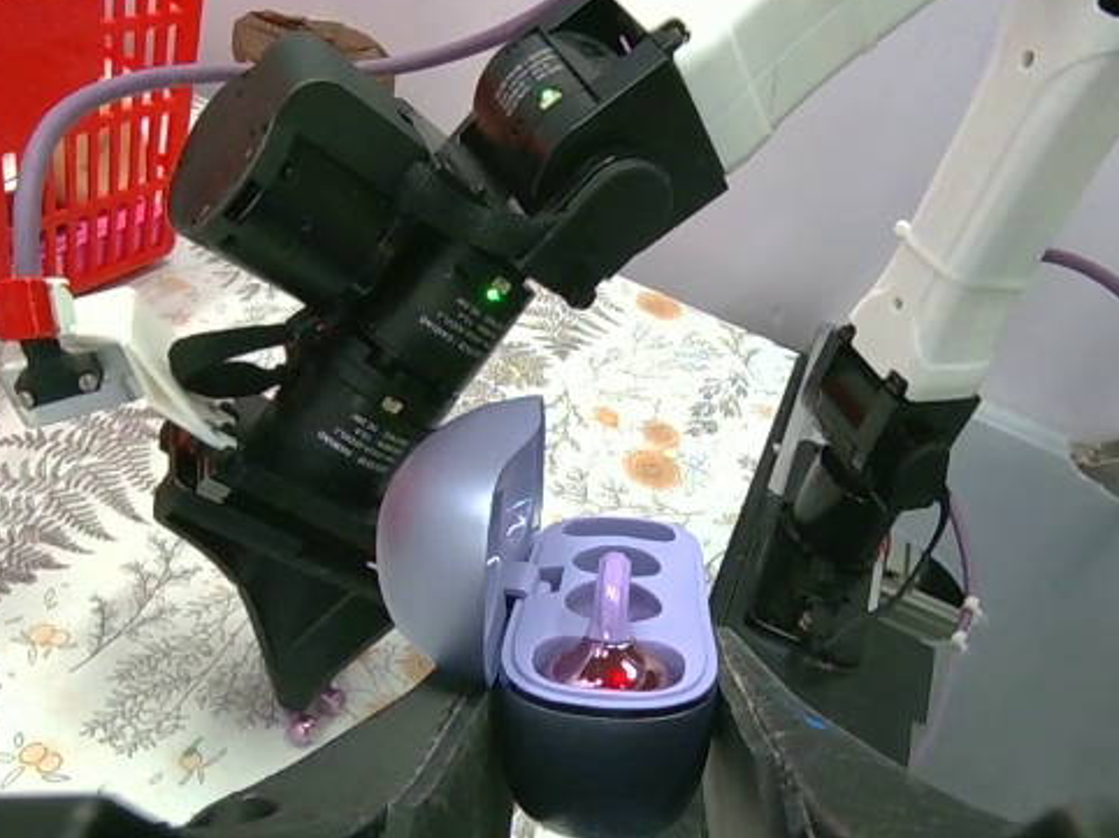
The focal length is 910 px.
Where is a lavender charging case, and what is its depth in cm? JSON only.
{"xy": [488, 593], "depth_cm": 10.5}
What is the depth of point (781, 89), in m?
0.302
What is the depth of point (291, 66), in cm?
25.8
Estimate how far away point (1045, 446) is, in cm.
77.9
